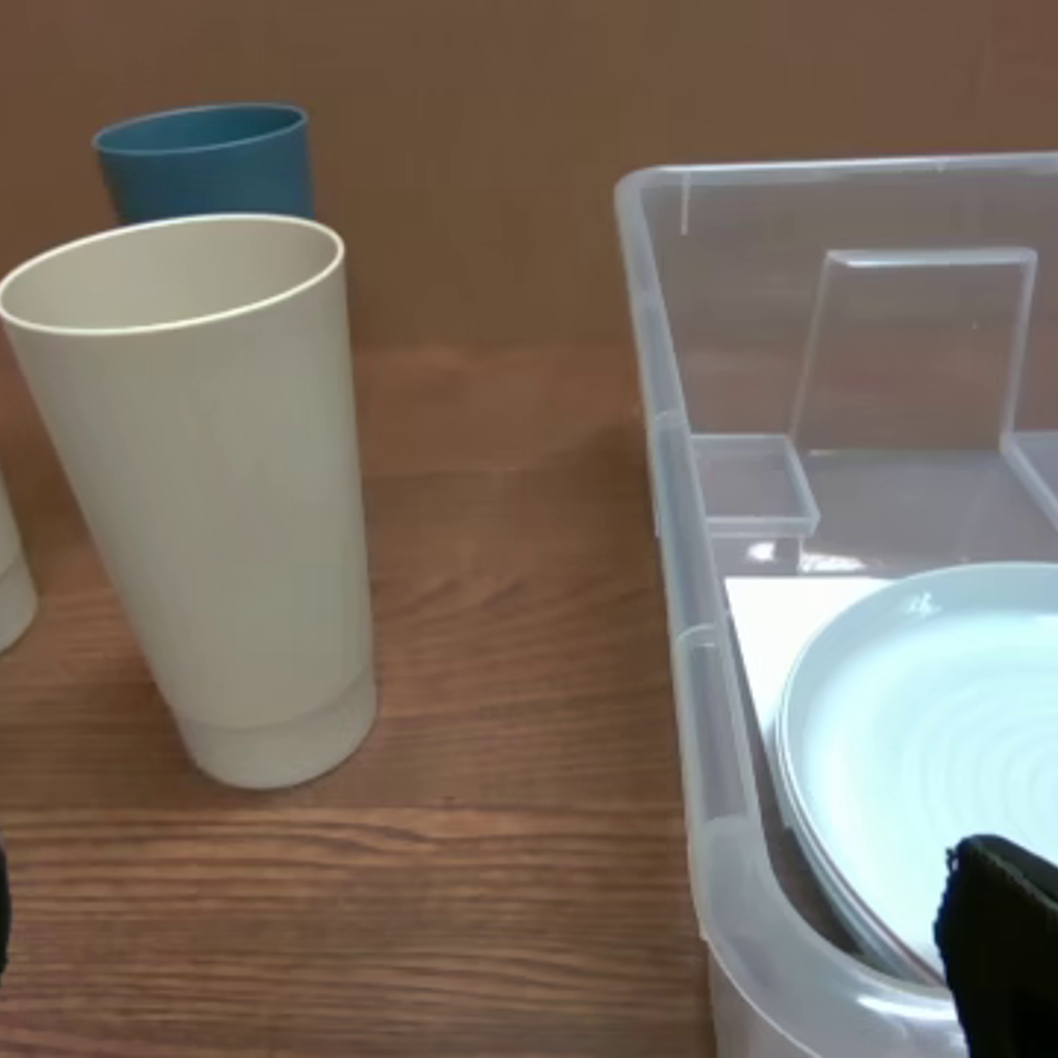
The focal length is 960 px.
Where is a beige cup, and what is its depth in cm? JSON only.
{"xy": [254, 474], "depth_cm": 24.2}
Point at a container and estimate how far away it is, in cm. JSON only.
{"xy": [953, 354], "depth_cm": 43.4}
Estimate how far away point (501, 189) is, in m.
0.559
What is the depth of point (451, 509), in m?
0.450
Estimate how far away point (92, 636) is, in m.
0.389
